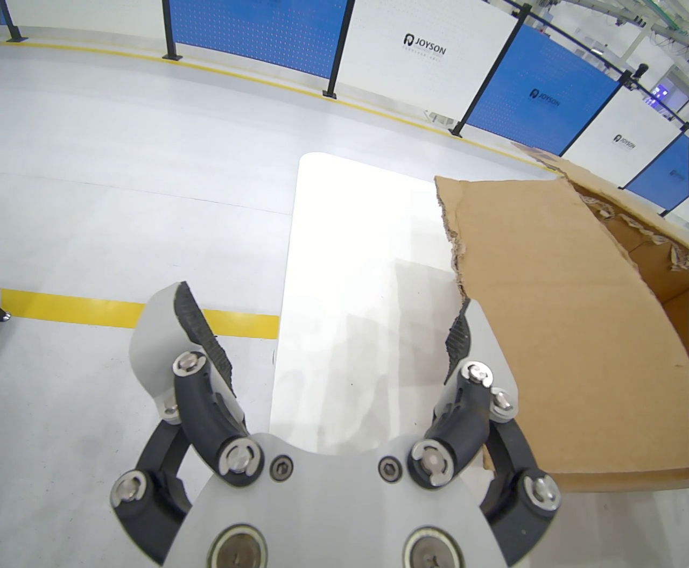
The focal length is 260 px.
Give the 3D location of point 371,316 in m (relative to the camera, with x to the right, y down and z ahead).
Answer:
(0.039, 0.028, 0.272)

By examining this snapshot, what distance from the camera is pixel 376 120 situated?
91.97 inches

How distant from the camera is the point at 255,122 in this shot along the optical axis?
1733 millimetres

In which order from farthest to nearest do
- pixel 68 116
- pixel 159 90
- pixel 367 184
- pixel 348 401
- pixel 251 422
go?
pixel 159 90 > pixel 68 116 > pixel 251 422 > pixel 367 184 > pixel 348 401

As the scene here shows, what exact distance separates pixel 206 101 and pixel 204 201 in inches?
42.43

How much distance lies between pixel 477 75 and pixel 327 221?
3.107 metres

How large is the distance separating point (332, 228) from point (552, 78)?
356.2cm

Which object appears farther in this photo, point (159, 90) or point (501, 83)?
point (501, 83)

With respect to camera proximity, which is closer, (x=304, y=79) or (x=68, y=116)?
(x=68, y=116)

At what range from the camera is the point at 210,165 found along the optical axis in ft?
4.456

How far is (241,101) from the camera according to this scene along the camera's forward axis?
185.7cm

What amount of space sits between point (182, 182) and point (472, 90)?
2814 millimetres

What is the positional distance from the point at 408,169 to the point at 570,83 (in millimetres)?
2207

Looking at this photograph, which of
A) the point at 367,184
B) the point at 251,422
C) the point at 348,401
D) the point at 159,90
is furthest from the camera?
the point at 159,90

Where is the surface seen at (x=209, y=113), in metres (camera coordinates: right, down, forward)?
(-0.829, -1.171, 1.655)

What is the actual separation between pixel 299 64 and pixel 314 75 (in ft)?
0.528

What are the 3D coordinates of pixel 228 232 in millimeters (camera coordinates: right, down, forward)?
(-471, -252, 1140)

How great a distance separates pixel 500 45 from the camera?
2124 mm

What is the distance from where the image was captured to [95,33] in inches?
72.86

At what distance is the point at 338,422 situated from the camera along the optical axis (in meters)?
0.205

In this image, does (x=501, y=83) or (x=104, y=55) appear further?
(x=501, y=83)

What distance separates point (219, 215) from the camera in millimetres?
1185

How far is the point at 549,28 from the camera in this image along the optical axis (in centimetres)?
199.2
